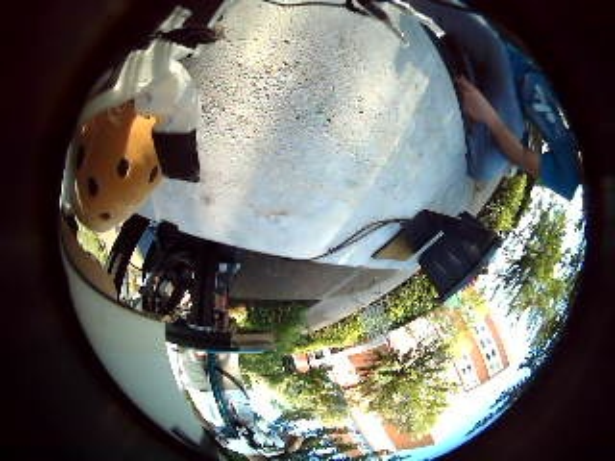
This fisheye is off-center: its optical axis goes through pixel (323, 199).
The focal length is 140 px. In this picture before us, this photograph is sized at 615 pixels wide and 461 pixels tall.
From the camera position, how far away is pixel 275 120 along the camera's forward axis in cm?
15.9

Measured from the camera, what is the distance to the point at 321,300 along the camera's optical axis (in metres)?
2.337

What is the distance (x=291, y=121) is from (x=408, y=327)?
22.064ft

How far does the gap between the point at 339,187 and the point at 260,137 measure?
156 mm

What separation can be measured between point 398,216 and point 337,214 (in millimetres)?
209

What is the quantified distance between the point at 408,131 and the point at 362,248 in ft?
1.165

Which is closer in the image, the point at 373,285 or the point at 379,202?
the point at 379,202

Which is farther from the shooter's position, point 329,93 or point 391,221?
point 391,221

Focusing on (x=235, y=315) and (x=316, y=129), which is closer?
(x=316, y=129)

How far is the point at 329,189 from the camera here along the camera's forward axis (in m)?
0.256

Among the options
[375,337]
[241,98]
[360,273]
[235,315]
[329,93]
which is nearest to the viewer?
[241,98]

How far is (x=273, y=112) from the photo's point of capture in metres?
0.152

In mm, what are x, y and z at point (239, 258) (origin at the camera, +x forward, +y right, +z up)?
(1104, -685, -379)

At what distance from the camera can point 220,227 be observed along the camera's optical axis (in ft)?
0.783

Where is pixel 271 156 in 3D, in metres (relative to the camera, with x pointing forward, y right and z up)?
(0.188, -0.067, 0.080)

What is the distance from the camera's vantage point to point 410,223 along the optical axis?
0.419 meters

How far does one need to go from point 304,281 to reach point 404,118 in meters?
1.811

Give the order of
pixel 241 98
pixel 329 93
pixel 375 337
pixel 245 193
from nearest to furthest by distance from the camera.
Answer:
1. pixel 241 98
2. pixel 329 93
3. pixel 245 193
4. pixel 375 337

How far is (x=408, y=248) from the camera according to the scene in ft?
1.856

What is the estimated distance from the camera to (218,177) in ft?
0.592

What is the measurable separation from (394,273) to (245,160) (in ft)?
11.611

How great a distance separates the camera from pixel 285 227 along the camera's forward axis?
0.288 m

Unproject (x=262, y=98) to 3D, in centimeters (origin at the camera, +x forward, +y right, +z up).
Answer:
(13.6, -6.9, 13.8)
